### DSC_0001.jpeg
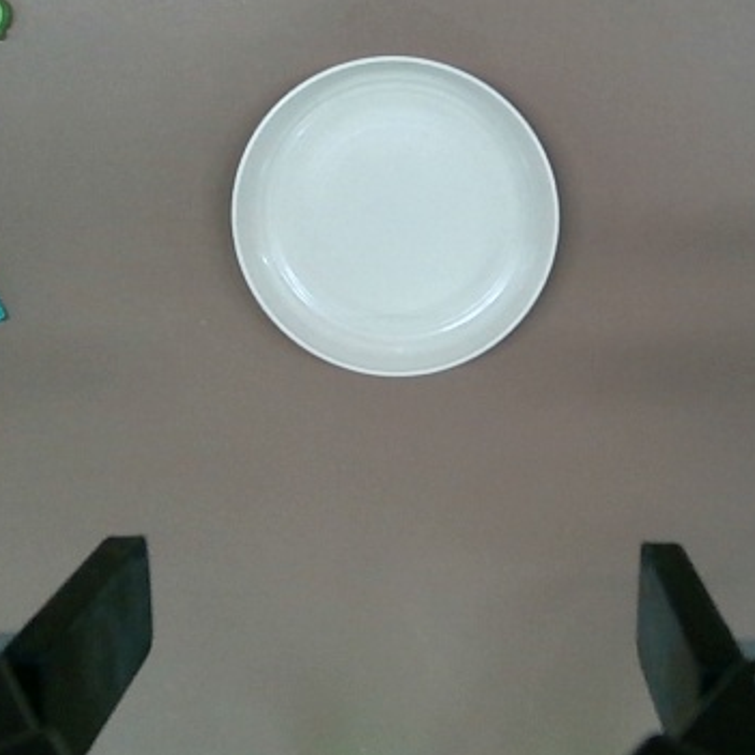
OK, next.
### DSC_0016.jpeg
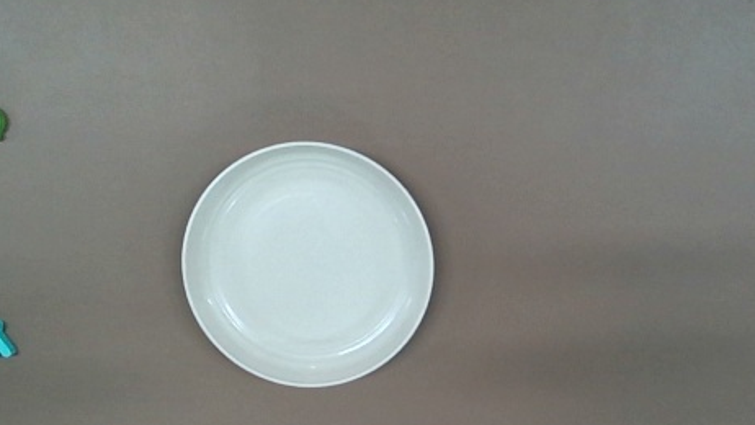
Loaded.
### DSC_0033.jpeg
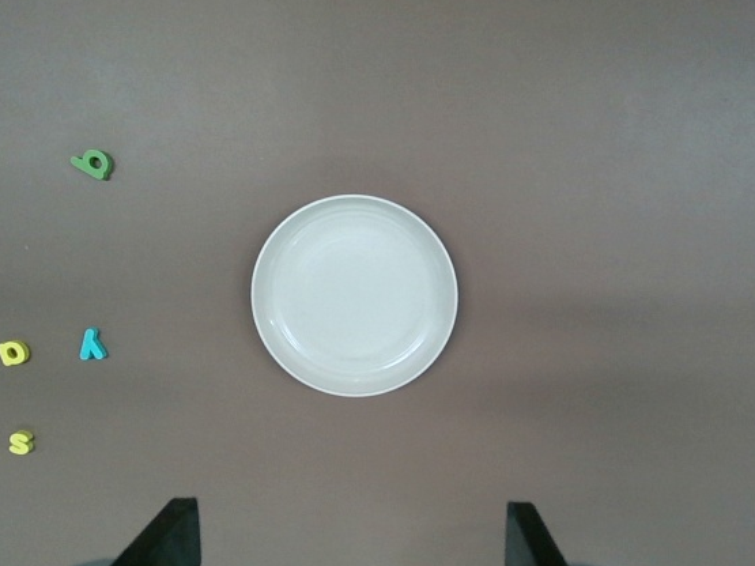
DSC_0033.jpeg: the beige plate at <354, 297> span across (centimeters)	20
